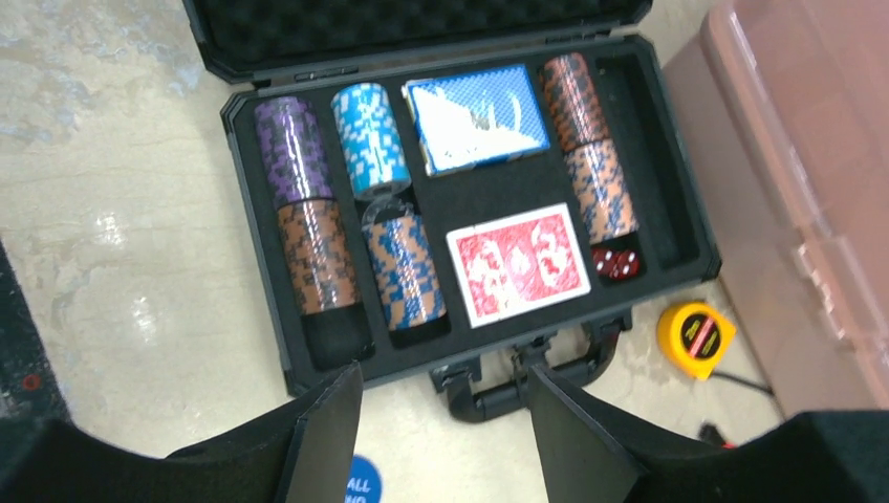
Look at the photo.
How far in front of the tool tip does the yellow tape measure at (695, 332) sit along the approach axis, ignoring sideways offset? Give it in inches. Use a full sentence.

The yellow tape measure at (695, 332) lies ahead of the gripper tips, along the gripper axis, by 6.0 inches.

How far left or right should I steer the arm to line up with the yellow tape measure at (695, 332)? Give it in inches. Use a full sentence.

Compared with the fingertips, the yellow tape measure at (695, 332) sits off to the side by 8.2 inches right.

